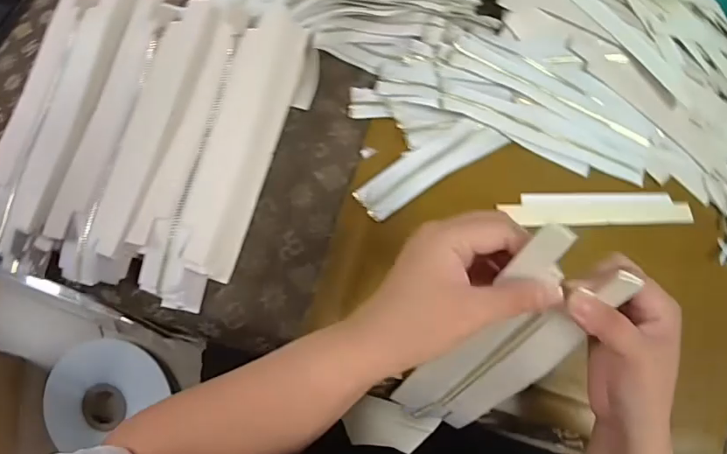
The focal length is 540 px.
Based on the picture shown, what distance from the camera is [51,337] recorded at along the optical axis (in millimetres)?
1082

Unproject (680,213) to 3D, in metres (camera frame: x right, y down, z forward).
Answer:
(0.330, -0.022, 0.487)

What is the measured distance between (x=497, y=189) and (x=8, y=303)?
112.6 centimetres

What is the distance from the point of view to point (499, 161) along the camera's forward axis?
1.560ft

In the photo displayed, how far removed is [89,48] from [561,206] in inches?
17.20

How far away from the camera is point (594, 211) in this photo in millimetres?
472

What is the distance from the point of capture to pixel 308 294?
0.428m

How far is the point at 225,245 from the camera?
1.350 feet

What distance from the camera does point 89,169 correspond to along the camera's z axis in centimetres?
39.1

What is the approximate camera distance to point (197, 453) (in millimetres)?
291

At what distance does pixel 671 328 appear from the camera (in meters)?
0.289

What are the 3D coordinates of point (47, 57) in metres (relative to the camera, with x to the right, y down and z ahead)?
(-0.271, -0.159, 0.401)

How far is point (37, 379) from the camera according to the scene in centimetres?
105.3

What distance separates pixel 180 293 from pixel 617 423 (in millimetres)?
331

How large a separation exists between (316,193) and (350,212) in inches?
1.36

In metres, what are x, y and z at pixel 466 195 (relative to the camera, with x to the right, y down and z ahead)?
(0.089, -0.028, 0.460)
